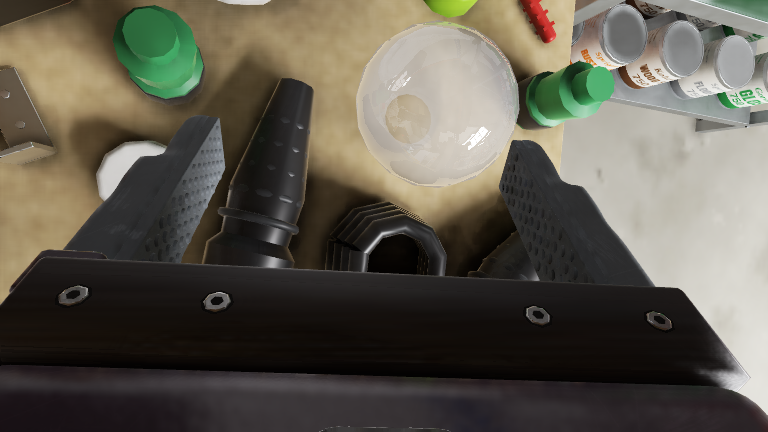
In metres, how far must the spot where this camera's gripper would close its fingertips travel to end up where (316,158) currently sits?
0.09

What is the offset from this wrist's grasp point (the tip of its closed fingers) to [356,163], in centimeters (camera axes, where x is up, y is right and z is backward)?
(0.7, -0.9, -9.3)

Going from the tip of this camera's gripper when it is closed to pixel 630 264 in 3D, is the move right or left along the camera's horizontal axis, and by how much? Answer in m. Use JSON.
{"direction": "right", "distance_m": 0.064}

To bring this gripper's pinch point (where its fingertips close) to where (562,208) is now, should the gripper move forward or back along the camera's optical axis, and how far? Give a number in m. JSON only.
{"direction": "back", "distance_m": 0.036}

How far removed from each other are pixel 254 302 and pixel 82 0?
0.707ft

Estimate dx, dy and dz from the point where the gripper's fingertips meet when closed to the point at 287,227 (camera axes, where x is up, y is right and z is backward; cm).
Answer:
(-2.7, -3.8, -4.9)

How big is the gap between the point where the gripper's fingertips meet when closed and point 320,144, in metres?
0.09

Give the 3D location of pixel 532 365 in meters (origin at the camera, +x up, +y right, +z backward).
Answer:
(-0.022, 0.021, -0.066)

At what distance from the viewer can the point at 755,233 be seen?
1.35 m

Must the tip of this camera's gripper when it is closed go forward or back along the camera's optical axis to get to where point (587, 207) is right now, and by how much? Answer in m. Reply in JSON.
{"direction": "back", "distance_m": 0.035}

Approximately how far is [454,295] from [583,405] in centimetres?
2.4

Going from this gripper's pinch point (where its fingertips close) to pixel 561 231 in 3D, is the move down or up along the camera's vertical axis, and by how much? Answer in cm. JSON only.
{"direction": "down", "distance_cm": 2.6}

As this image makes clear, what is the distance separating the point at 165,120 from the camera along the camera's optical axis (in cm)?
22.5

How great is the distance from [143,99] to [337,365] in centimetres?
20.6

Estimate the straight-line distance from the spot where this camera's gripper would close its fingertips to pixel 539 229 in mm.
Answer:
64

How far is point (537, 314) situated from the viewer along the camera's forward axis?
7.4 centimetres

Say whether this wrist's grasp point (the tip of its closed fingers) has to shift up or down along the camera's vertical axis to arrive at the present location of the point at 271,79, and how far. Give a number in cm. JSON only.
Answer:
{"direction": "up", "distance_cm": 4.9}

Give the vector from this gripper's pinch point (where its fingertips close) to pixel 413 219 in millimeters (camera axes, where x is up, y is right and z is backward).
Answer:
(-24, 21, -68)

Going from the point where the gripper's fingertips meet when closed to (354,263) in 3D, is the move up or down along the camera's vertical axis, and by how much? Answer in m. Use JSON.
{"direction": "down", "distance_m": 0.045}

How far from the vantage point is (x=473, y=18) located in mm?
274
